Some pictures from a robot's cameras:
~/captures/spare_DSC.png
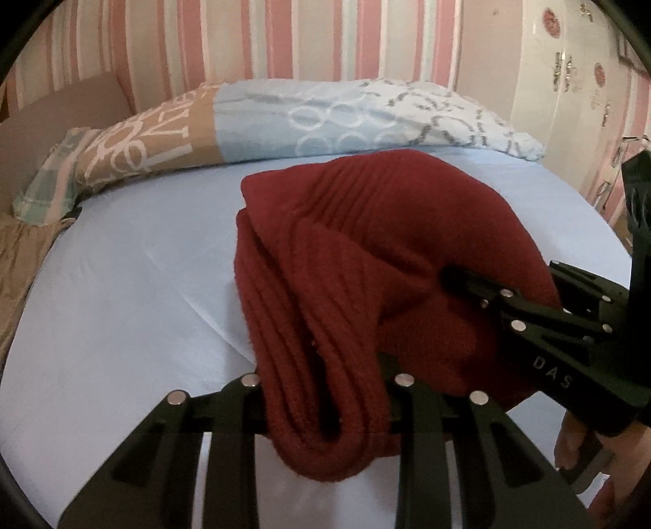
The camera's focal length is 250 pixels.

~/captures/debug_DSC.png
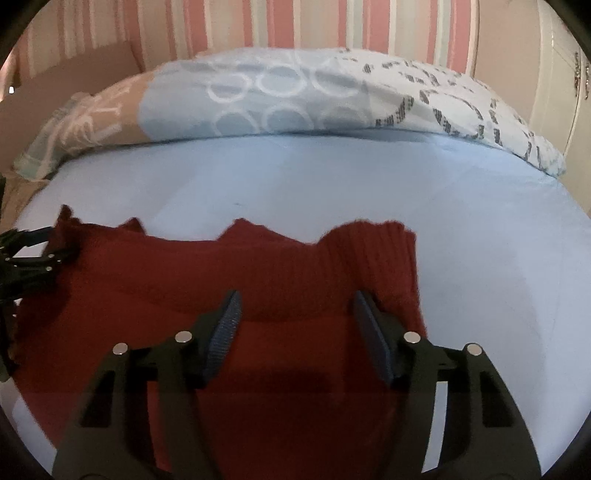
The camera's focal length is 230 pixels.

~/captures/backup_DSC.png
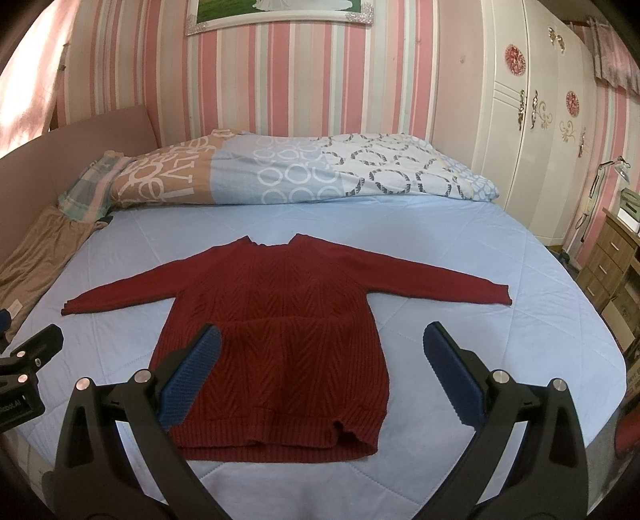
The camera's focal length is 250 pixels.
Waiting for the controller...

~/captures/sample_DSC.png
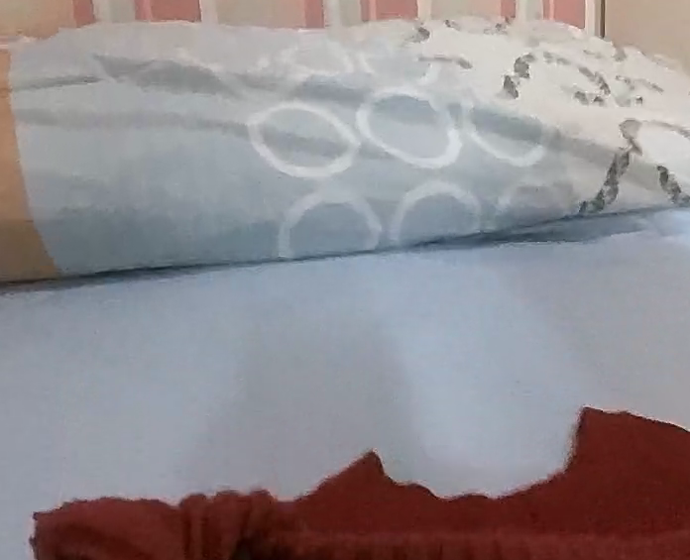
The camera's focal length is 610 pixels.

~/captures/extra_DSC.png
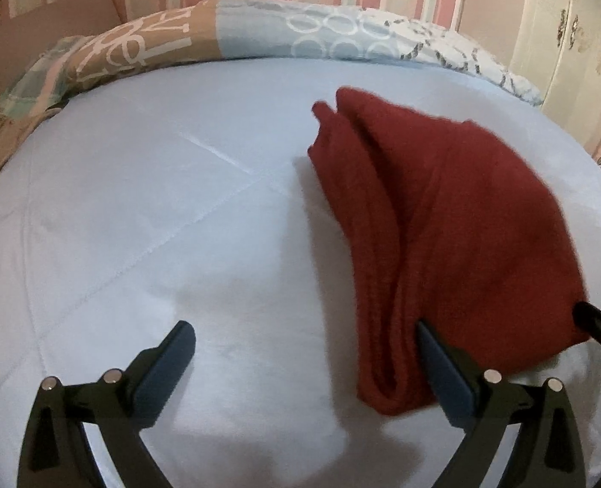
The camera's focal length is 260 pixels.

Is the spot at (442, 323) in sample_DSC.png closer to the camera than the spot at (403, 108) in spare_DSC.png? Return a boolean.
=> true
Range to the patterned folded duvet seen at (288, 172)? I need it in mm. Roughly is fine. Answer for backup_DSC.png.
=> 871
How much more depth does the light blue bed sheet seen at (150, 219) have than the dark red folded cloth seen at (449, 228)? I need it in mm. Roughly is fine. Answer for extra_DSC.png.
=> 75
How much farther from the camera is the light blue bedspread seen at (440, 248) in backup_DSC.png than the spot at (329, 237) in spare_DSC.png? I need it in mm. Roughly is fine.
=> 549
